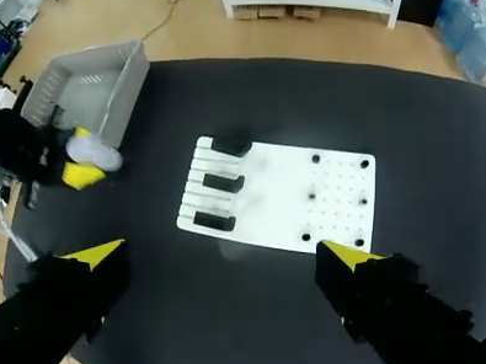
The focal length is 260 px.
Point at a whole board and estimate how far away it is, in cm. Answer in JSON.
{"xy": [335, 201], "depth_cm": 35.9}
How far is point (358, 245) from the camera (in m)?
0.326
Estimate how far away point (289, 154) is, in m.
0.402
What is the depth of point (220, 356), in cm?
30.4
